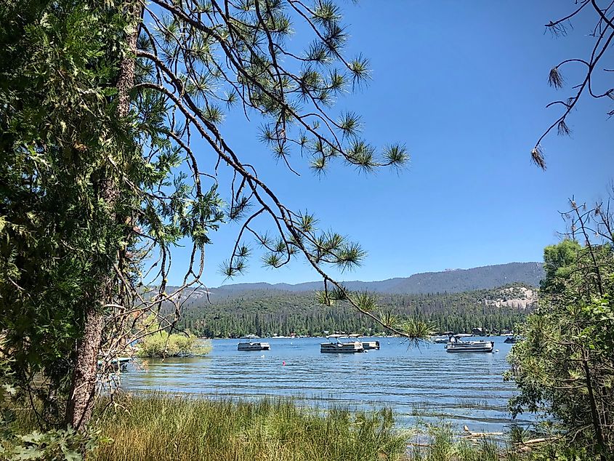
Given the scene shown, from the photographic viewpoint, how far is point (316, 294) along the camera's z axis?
2.83 metres

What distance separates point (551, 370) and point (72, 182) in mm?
5467

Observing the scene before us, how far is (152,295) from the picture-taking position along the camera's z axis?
8.26 feet

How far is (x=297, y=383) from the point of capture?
73.5 feet

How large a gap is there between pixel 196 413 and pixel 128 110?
19.5ft

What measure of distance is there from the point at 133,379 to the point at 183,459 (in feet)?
60.6

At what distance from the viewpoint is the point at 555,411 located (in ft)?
20.0

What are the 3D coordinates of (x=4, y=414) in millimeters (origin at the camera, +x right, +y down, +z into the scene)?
(-1098, 666, 1520)

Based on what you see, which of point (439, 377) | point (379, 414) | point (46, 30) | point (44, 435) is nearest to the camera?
point (46, 30)

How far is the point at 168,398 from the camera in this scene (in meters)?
9.67

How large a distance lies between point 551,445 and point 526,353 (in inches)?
93.1

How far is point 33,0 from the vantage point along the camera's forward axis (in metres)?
1.15

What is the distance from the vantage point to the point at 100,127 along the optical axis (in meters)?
1.34

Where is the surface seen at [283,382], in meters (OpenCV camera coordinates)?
(-1.29, 8.40, 23.19)

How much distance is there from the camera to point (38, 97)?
1273 millimetres

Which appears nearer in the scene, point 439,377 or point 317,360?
point 439,377

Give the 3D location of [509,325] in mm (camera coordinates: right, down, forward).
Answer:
(35366, 16602, 73250)

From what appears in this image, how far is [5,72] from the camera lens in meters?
1.18

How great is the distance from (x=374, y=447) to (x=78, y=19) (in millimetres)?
5448

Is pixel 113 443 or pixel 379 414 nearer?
pixel 113 443

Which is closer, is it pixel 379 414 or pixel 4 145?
pixel 4 145

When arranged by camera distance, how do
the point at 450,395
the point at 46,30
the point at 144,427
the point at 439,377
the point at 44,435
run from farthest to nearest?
the point at 439,377 > the point at 450,395 > the point at 144,427 > the point at 44,435 > the point at 46,30

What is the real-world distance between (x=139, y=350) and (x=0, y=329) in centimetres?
111
